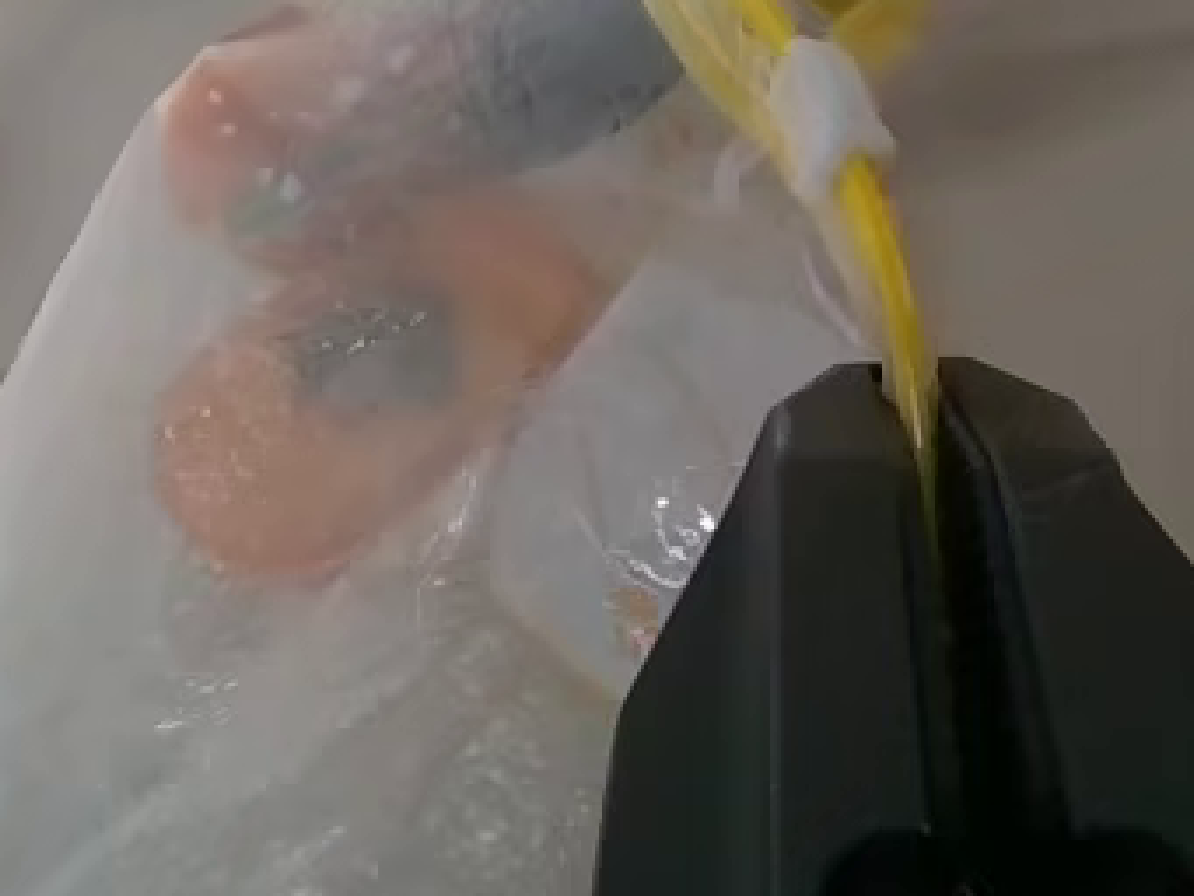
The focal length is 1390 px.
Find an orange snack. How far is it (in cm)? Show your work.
Location: (386, 365)
Edge pixels: (188, 529), (548, 228)
Size in the image = √((548 - 188)² + (529 - 228)²) = 469 px
True size ≈ 7.7 cm
Depth = focal length × true size / size in the image = 1390 × 7.7 / 469 = 22.8 cm
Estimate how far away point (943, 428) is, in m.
0.09
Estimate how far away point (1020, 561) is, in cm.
7.1
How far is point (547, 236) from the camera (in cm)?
22.3
